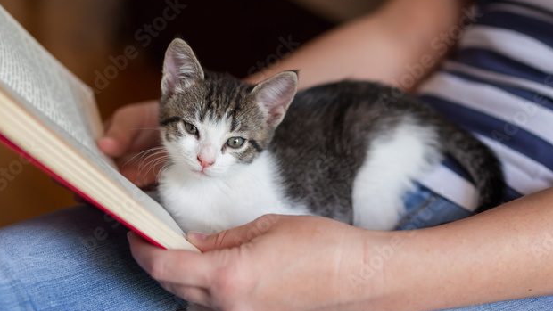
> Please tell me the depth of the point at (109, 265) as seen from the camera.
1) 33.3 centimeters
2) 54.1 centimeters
2
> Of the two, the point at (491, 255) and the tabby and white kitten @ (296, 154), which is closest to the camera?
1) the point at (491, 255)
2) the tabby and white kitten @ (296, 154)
1
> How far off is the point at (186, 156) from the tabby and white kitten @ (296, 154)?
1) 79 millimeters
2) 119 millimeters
1
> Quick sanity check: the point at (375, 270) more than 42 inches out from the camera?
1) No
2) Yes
1
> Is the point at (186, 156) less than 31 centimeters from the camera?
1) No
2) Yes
1
